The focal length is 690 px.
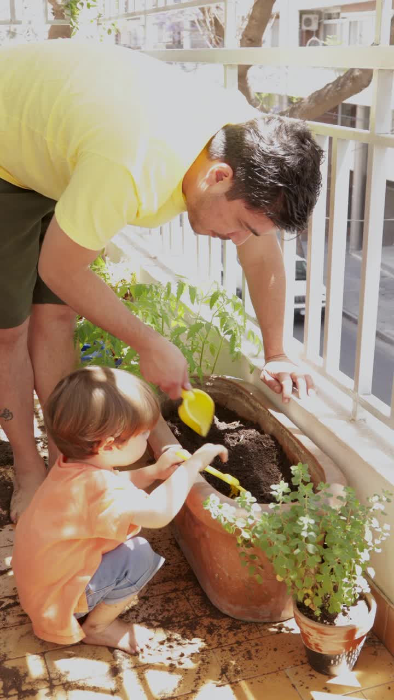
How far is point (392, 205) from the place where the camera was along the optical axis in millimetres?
12711

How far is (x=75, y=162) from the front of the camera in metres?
1.49

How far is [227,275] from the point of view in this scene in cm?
280

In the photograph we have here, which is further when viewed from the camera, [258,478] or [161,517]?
[258,478]

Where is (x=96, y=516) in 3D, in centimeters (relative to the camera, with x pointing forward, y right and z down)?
(161, -23, 39)

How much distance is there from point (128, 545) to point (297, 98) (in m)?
3.54

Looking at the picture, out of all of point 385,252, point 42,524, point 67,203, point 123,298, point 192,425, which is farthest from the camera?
point 385,252

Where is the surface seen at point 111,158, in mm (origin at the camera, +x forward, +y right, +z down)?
(1358, -169, -376)

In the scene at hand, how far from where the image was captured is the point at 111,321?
156 centimetres

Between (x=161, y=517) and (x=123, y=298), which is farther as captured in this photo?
(x=123, y=298)

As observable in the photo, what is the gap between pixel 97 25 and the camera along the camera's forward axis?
505 centimetres

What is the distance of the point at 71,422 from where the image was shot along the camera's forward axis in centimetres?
159

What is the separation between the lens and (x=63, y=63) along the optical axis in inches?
62.7

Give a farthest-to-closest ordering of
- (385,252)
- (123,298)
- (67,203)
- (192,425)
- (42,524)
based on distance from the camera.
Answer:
(385,252) → (123,298) → (192,425) → (42,524) → (67,203)

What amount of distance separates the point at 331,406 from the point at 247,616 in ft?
2.15

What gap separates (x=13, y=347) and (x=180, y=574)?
858 mm

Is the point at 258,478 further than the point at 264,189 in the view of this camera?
Yes

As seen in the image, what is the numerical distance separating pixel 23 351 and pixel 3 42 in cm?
497

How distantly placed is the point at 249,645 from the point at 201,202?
3.64 feet

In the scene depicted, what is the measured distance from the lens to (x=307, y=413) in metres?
2.10

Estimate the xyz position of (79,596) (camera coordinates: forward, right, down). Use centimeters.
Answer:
(167, -29, 60)

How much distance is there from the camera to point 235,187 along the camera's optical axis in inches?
56.8

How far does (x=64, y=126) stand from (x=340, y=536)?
109 centimetres
